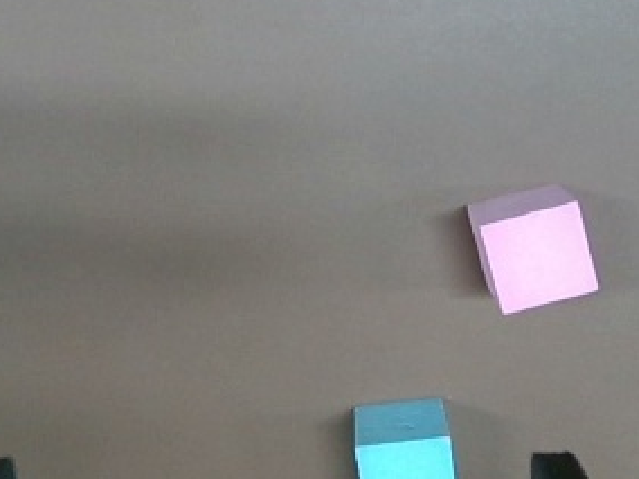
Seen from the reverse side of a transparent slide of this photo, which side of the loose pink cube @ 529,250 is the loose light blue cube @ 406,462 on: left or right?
right

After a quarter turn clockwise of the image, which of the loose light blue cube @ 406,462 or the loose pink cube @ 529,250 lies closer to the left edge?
the loose light blue cube

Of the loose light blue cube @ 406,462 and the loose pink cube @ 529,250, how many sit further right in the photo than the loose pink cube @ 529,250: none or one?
none

